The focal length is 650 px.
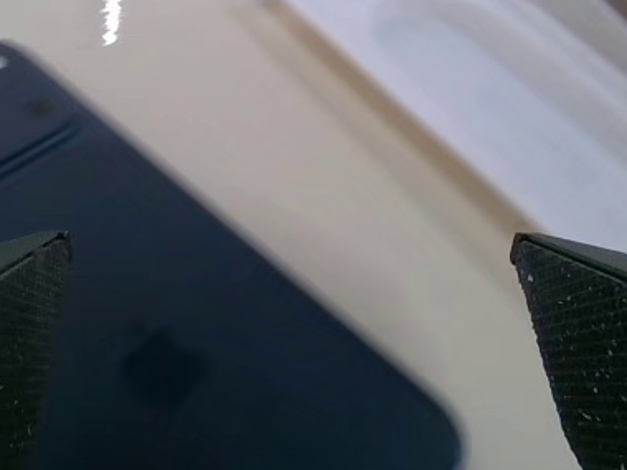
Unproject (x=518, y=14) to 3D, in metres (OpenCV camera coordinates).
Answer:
(0.077, -0.084, 0.251)

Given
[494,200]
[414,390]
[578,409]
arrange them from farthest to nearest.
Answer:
[494,200] → [414,390] → [578,409]

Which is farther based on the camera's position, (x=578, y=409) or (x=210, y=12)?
(x=210, y=12)

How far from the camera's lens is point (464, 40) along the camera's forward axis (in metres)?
0.243

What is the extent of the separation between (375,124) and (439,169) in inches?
0.94

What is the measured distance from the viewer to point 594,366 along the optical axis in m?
0.087

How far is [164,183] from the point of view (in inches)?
6.19

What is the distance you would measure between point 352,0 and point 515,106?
0.067 m

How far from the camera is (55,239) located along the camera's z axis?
96mm

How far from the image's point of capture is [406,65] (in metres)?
0.223

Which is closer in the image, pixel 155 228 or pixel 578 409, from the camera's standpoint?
pixel 578 409

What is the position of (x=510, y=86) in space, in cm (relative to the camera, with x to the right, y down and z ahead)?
(6.9, -5.3, 23.6)

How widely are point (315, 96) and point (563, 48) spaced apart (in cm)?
10.4

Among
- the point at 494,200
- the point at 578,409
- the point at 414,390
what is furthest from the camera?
the point at 494,200

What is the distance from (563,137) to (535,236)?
0.442ft

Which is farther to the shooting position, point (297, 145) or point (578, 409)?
point (297, 145)

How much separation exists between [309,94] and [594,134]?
0.101 m

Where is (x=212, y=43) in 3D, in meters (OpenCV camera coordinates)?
(-0.032, -0.061, 0.203)

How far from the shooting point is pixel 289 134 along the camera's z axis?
0.625 feet

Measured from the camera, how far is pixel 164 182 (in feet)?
0.517

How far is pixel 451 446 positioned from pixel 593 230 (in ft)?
0.317

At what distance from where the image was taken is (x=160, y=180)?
15.7 centimetres

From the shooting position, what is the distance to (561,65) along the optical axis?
0.242m
